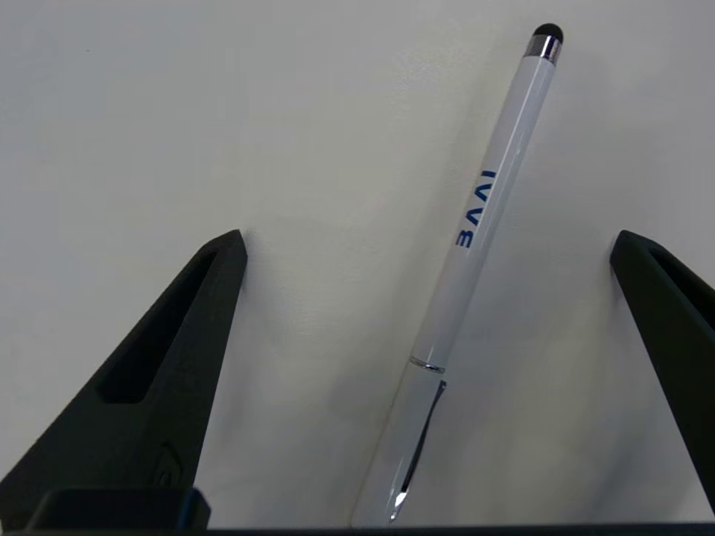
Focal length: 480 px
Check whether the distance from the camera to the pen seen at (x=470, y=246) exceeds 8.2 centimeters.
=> yes
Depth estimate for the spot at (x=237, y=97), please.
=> approx. 11.4 centimeters
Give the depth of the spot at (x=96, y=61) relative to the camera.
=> approx. 11.6 centimeters
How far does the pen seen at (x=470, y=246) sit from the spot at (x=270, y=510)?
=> approx. 8.0 centimeters
